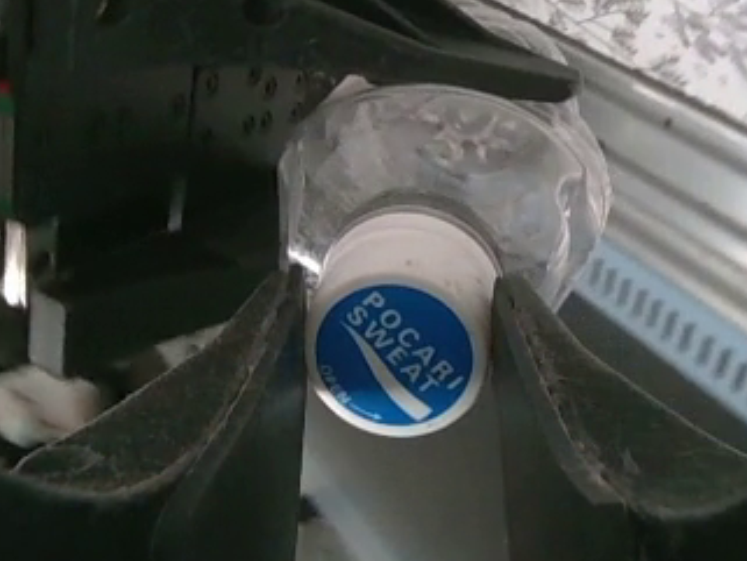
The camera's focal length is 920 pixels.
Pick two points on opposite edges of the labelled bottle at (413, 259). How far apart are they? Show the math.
Real size ≈ 6.3 cm
Opposite edges: (284, 252), (579, 270)
Size in the image = √((579 − 284)² + (270 − 252)²) = 296 px
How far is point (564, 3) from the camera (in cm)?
50.0
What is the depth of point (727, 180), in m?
0.432
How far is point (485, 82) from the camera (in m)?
0.212
